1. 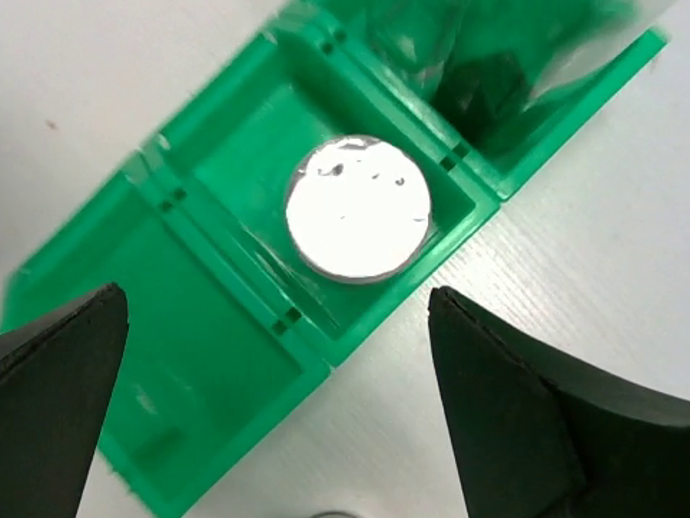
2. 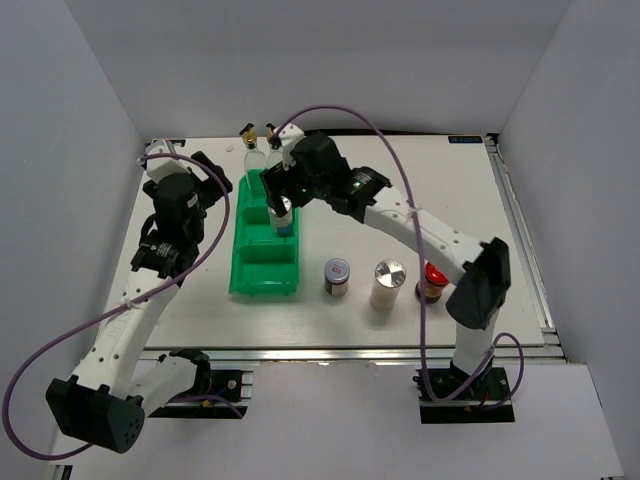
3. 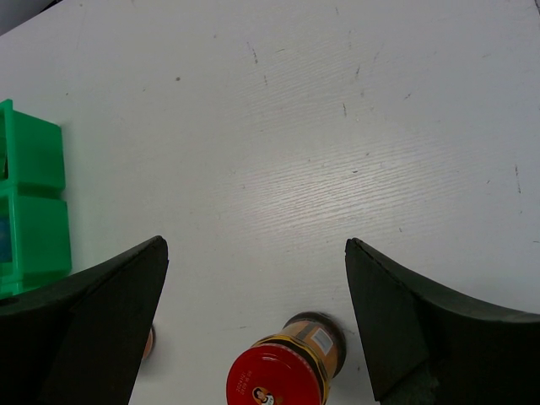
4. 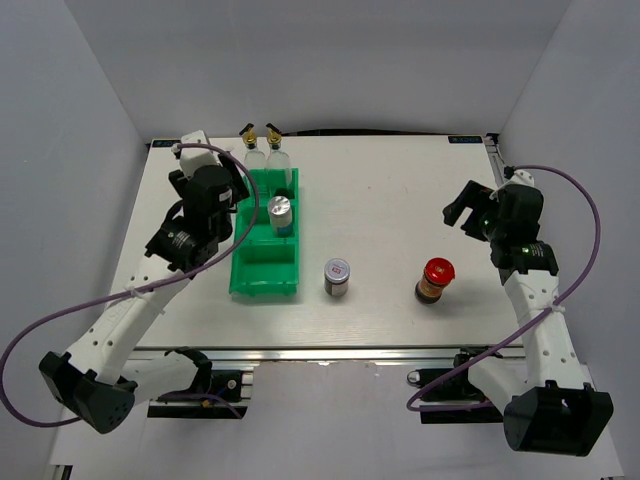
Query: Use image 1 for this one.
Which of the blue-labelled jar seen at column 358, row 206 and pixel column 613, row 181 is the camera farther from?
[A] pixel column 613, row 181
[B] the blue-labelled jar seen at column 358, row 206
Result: [A]
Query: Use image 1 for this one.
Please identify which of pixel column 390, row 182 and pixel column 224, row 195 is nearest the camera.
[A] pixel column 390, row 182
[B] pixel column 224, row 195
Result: [A]
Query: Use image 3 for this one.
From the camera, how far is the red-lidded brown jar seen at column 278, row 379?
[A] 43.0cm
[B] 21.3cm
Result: [B]
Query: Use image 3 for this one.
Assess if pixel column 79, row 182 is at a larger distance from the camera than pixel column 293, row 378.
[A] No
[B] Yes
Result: [B]
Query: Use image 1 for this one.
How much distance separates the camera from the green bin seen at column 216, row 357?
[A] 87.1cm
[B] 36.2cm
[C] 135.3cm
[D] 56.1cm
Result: [B]
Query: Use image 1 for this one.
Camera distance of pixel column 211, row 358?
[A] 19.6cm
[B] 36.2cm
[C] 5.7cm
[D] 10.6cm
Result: [B]
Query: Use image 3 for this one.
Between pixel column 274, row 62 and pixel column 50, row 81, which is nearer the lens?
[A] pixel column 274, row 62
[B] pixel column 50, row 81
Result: [A]
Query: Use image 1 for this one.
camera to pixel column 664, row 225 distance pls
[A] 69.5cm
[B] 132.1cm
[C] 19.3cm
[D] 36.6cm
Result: [D]
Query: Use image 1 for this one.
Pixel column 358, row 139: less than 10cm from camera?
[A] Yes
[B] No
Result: [B]
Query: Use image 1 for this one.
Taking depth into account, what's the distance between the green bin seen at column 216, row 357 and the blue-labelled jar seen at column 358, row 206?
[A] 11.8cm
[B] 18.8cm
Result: [B]
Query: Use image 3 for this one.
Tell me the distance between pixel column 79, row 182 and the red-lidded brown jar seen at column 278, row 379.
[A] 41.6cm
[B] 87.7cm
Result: [A]
